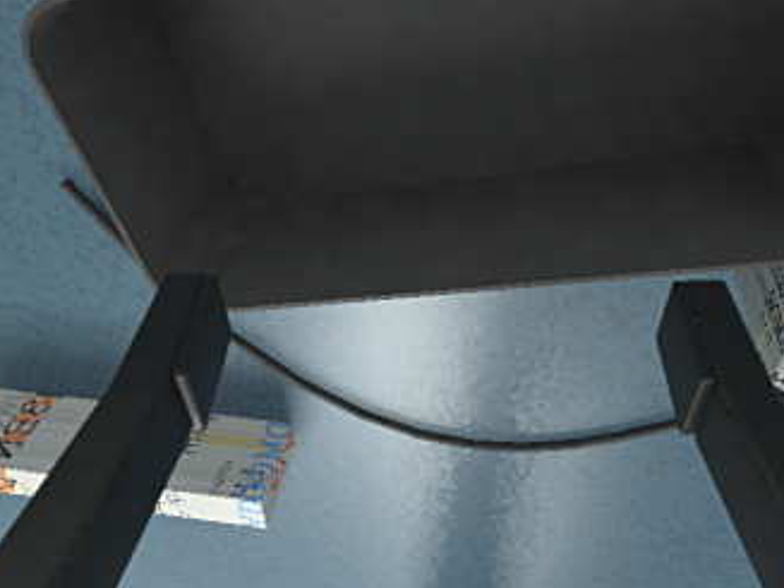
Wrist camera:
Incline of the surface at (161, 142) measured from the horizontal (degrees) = 90
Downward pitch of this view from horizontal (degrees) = 49
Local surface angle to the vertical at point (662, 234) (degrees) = 0
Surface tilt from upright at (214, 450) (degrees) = 0
